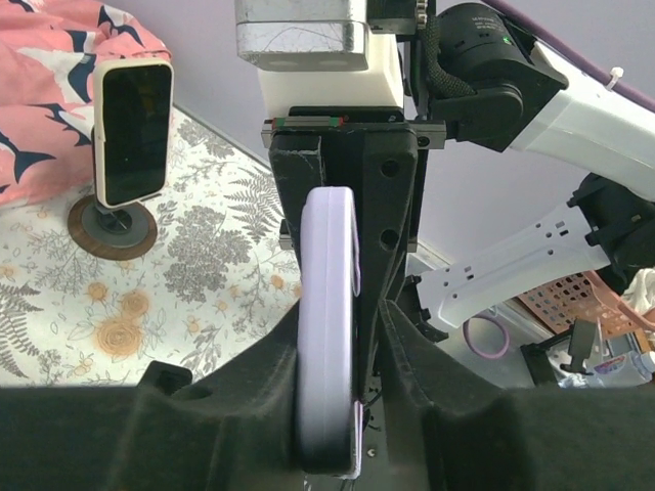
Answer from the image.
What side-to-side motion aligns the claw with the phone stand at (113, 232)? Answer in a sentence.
Relative to the jaws, the side-to-side position of the phone stand is 27.5 cm to the left.
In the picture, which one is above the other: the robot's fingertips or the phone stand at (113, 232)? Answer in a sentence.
The phone stand at (113, 232) appears above the robot's fingertips in the picture.
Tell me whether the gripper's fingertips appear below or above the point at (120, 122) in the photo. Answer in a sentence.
The gripper's fingertips appear below the point at (120, 122) in the photo.
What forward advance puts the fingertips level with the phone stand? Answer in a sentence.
In the pointing direction, the distance still to close between the jaws and the phone stand is 25.4 cm.
